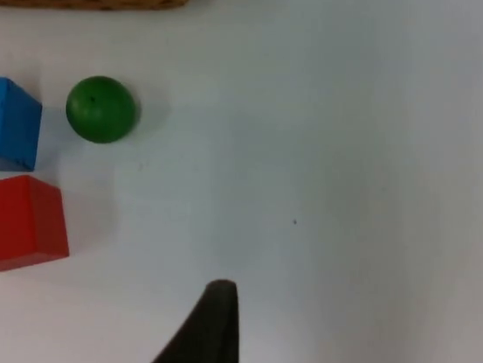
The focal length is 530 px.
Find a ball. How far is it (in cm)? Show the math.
Location: (101, 109)
Edges: (77, 134), (124, 87)
Size in pixels = √((124 - 77)² + (134 - 87)²) = 66 px
Actual size ≈ 4.3 cm
Depth = focal length × actual size / size in pixels = 530 × 4.3 / 66 = 34.5 cm
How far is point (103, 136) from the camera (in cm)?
35.0
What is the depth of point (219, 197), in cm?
36.5
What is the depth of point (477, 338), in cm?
33.8
